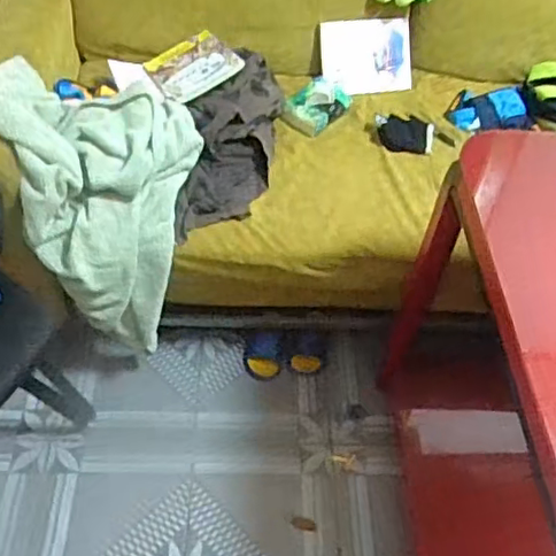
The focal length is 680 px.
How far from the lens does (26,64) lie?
143.3 cm

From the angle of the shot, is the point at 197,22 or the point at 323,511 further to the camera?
the point at 197,22

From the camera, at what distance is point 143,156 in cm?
130.7

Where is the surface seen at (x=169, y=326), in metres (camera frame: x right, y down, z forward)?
(-0.262, 0.117, 1.656)

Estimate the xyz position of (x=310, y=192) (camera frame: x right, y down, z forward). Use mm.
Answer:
(69, -181, 1426)

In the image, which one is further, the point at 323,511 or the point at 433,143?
the point at 433,143

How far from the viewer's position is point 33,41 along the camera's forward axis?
148.8 cm

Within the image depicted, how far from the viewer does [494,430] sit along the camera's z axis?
1313 mm

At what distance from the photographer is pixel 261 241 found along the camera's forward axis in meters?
1.352

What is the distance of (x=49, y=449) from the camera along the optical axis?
4.785 ft

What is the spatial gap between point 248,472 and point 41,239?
0.650 m

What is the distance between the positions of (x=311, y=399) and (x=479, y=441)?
42.3 cm

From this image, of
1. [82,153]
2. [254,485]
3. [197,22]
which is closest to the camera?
[82,153]

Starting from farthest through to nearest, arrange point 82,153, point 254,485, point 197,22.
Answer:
1. point 197,22
2. point 254,485
3. point 82,153

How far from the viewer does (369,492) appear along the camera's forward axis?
145.4 centimetres

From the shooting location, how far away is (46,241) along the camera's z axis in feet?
4.197

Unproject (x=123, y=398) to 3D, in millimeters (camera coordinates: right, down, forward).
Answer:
(-346, 269, 1548)

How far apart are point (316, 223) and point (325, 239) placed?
43 millimetres

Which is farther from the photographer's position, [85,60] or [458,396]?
[85,60]

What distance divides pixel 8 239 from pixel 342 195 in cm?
67.2

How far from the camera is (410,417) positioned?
4.818ft

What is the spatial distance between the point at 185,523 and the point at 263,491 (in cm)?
17.2

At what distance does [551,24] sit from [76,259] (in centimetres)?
126.3
